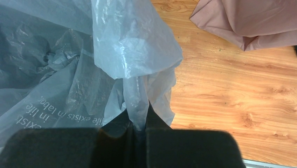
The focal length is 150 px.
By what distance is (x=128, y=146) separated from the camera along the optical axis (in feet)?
0.205

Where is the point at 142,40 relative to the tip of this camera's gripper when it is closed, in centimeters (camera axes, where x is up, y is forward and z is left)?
(4.4, -6.1, -0.3)

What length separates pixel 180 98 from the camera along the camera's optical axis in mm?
395

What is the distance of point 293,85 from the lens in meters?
0.361

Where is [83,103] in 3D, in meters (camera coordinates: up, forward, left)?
(-0.037, 0.277, 0.117)

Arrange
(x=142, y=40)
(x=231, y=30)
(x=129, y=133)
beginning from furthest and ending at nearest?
(x=231, y=30)
(x=142, y=40)
(x=129, y=133)

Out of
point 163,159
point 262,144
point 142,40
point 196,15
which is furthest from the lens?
point 262,144

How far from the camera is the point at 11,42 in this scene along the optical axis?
0.240 metres

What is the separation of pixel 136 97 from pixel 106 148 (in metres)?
0.051

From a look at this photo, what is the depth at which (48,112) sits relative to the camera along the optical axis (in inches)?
9.47

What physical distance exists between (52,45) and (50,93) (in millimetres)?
102

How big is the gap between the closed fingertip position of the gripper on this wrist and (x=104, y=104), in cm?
16.3

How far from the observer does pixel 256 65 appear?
0.359 meters

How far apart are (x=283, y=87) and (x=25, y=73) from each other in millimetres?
555

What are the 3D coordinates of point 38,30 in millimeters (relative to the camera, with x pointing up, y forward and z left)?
(96, 271, 197)

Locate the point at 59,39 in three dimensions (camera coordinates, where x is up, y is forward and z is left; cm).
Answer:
(8.8, 29.8, 17.4)

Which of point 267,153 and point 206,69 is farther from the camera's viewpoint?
point 267,153

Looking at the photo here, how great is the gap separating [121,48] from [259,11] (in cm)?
31.2

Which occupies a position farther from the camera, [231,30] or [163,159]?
[231,30]

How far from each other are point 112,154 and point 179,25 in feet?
1.174

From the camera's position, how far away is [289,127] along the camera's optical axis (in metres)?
0.385

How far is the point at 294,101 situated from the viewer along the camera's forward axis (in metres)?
0.369

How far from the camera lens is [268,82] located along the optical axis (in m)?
0.365

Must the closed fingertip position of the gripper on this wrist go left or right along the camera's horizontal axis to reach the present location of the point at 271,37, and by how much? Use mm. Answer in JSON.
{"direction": "right", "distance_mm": 191}

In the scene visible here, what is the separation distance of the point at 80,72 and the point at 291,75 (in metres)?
0.481

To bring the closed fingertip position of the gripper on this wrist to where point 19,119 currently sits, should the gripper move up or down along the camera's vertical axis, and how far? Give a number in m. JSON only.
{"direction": "down", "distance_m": 0.033}

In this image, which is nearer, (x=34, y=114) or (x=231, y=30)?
(x=34, y=114)
